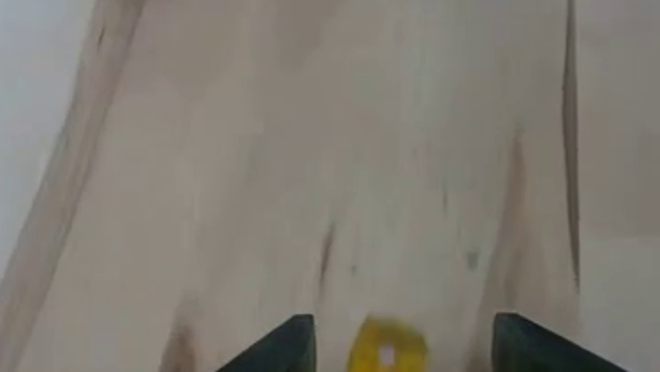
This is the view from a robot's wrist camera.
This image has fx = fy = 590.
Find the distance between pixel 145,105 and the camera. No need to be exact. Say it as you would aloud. sixteen centimetres
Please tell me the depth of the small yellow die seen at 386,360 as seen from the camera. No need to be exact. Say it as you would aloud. twelve centimetres
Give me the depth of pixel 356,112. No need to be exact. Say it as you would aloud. fifteen centimetres
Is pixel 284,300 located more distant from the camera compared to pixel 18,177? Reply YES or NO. NO
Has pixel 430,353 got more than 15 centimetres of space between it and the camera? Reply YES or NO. NO
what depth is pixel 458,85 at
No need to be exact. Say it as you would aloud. fifteen centimetres
